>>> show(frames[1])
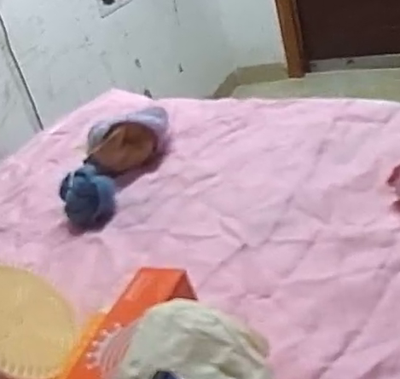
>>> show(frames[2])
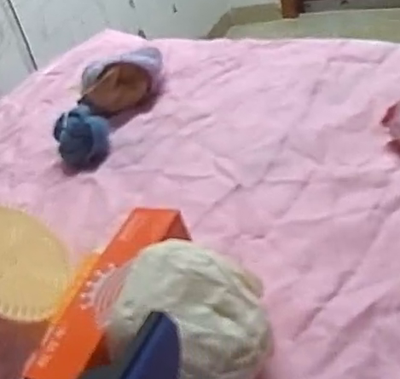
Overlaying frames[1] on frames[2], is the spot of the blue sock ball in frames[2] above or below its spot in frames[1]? above
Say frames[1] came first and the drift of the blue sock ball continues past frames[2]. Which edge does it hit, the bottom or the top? the top
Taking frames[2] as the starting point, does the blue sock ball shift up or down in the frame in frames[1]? down
